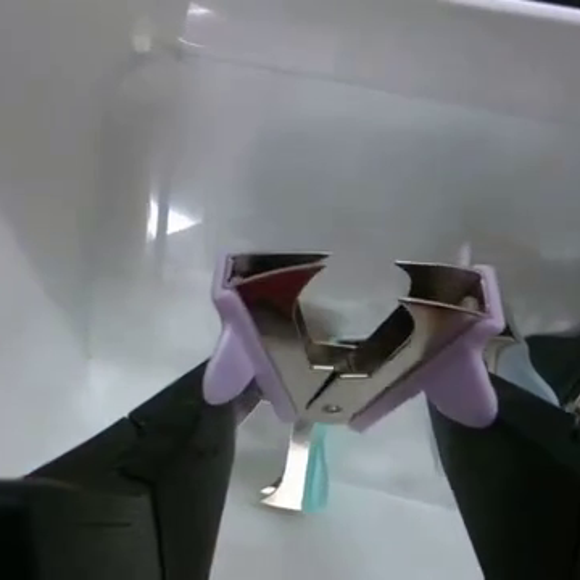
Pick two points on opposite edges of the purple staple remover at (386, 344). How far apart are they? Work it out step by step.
Actual span ≈ 3.8 cm
Opposite edges: (222, 332), (482, 352)
Apparent span = √((482 − 222)² + (352 − 332)²) = 261 px
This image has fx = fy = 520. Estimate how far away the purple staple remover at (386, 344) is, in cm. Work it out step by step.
Depth = focal length × actual span / apparent span = 520 × 3.8 / 261 = 7.6 cm
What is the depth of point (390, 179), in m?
0.152
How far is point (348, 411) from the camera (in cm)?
8.9
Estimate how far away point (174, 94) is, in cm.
15.1
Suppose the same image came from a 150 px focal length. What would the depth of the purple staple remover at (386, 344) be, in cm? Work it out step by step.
Depth = focal length × actual span / apparent span = 150 × 3.8 / 261 = 2.2 cm
